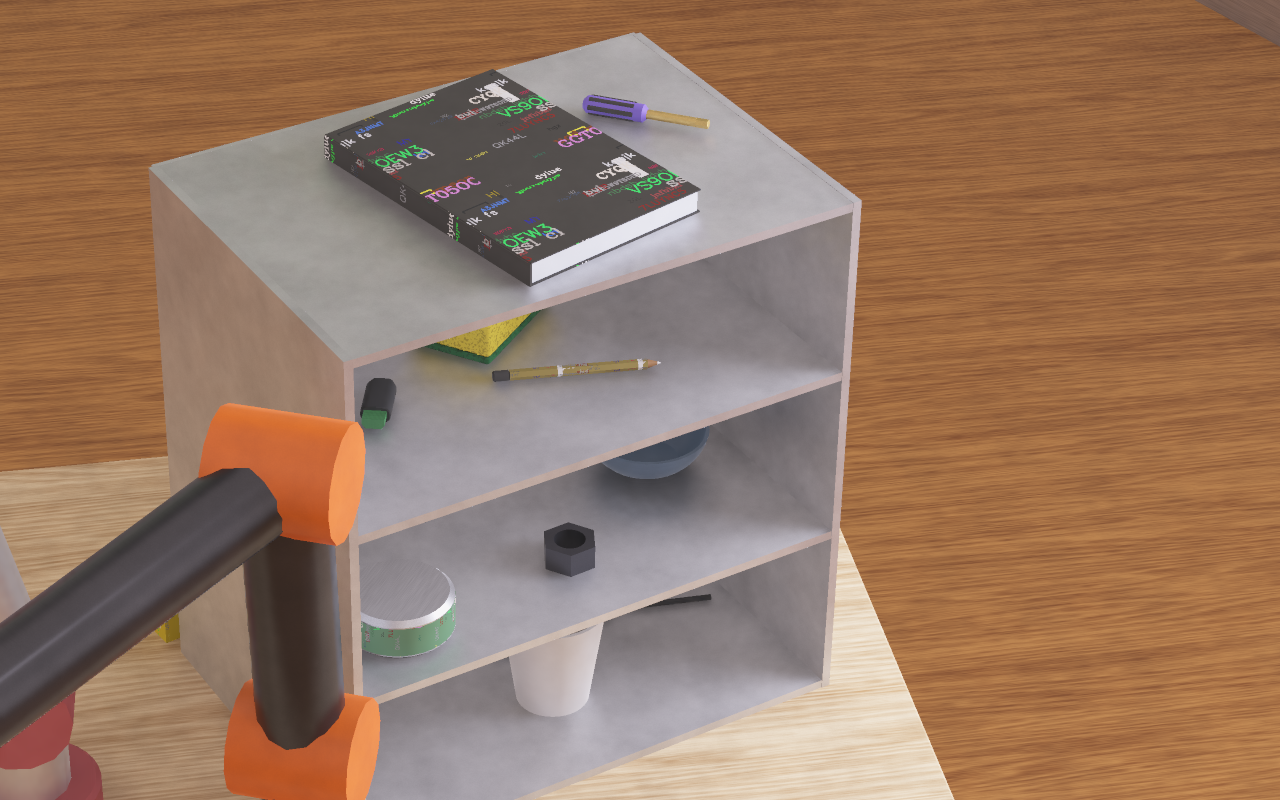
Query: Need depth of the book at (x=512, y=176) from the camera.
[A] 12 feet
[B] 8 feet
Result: B
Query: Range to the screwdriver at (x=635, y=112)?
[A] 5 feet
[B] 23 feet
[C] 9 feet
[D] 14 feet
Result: C
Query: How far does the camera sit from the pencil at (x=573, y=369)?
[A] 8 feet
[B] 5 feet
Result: A
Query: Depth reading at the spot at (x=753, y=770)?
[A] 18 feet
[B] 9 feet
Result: B
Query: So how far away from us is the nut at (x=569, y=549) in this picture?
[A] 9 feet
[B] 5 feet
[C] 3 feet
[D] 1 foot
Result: A
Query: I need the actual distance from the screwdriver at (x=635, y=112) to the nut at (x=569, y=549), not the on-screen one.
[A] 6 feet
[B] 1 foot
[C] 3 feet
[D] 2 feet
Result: B
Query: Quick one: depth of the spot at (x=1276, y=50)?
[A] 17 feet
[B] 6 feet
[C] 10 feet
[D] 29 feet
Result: A
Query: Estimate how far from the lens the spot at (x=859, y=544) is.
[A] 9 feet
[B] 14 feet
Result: B
